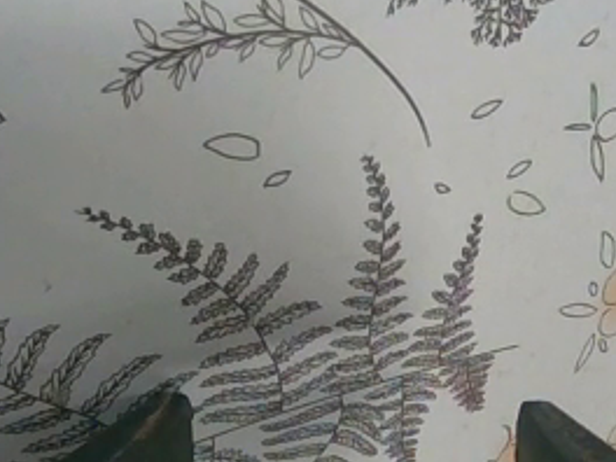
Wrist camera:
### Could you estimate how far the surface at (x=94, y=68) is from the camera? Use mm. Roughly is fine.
The depth of the surface at (x=94, y=68) is 117 mm.

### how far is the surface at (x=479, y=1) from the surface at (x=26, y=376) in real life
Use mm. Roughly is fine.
The Euclidean distance from the surface at (x=26, y=376) to the surface at (x=479, y=1) measures 87 mm.

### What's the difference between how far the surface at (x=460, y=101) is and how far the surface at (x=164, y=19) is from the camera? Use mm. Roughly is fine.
The depth of the surface at (x=460, y=101) exceeds that of the surface at (x=164, y=19) by 28 mm.

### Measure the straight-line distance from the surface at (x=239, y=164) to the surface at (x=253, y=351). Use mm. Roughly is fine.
The direct distance between the surface at (x=239, y=164) and the surface at (x=253, y=351) works out to 35 mm.

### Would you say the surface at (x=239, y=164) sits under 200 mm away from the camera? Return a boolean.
true

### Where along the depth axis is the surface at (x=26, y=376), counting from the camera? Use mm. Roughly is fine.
The photo places the surface at (x=26, y=376) at a depth of 134 mm.

